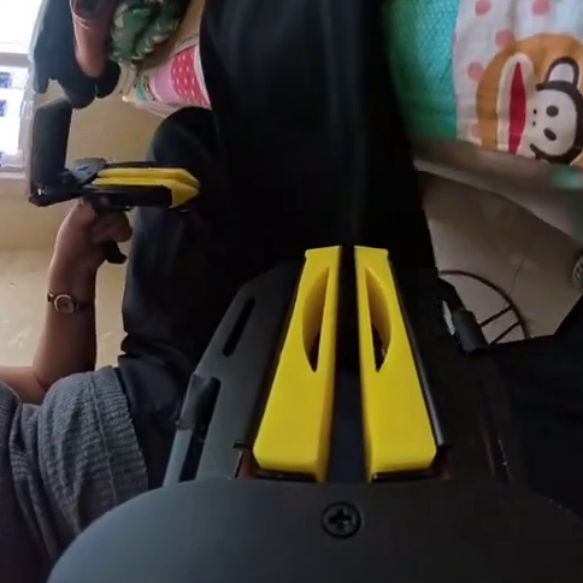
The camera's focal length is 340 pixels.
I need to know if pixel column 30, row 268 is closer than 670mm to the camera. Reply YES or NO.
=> NO
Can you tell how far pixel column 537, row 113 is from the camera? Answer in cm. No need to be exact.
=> 10cm
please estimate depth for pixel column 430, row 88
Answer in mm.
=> 137mm
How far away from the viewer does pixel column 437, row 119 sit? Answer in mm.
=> 147mm
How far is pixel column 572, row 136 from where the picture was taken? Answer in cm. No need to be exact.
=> 10cm
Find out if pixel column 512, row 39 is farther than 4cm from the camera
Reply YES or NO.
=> YES
